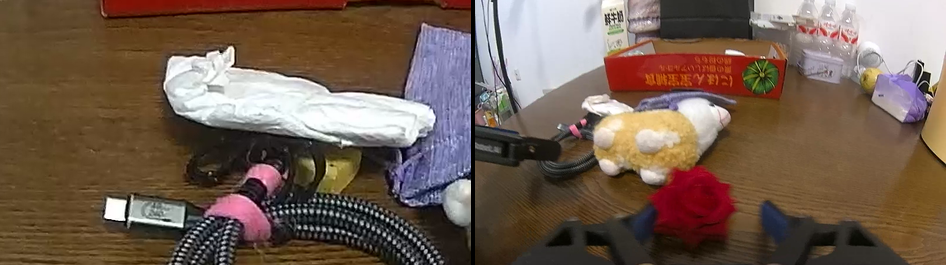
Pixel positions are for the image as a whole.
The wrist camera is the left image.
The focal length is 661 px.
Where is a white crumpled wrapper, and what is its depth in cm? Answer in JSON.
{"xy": [288, 100], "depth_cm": 23.9}
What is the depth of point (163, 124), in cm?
27.2
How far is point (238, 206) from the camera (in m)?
0.205
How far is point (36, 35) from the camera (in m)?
0.328
